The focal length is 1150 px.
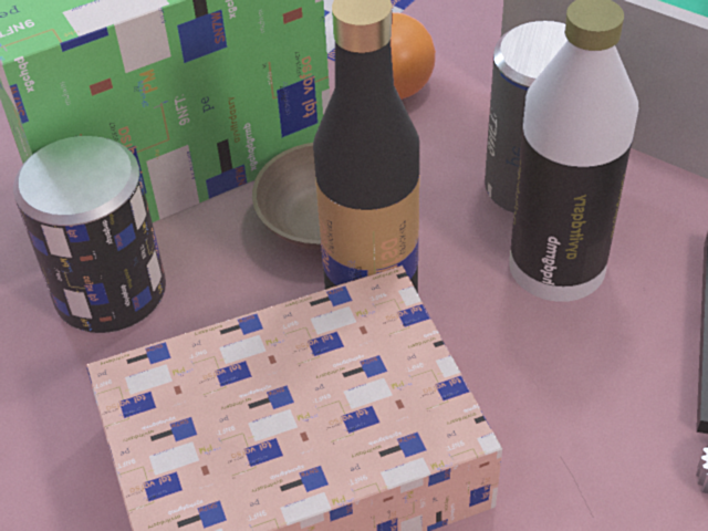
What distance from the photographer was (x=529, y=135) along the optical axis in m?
0.66

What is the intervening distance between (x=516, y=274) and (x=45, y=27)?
0.33 meters

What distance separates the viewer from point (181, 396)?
628 mm

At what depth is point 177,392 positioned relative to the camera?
24.81 inches

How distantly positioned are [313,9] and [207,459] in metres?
0.31

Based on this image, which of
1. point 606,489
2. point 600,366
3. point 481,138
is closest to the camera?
point 606,489

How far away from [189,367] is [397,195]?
0.494ft

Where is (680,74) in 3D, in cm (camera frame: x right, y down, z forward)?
(21.8, -12.7, 76.5)

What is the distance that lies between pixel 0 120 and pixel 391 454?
0.45 metres

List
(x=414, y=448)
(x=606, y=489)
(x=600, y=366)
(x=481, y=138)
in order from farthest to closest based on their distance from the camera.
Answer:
(x=481, y=138), (x=600, y=366), (x=606, y=489), (x=414, y=448)

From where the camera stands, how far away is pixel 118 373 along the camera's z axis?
640mm

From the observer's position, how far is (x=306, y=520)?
1.900 ft

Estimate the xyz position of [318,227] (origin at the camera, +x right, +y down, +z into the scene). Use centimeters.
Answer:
(-2.5, -2.6, 78.7)

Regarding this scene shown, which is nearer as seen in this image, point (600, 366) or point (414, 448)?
point (414, 448)

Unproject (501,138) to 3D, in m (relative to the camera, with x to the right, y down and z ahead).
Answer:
(0.096, -0.083, 0.749)

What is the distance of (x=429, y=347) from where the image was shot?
0.64 m

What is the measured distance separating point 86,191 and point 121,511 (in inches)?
7.26

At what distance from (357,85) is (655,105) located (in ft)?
0.95

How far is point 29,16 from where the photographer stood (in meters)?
0.68

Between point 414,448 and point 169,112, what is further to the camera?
point 169,112

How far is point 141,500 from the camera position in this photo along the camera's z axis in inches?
23.11

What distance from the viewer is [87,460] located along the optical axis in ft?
2.22

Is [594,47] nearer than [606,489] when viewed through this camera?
Yes
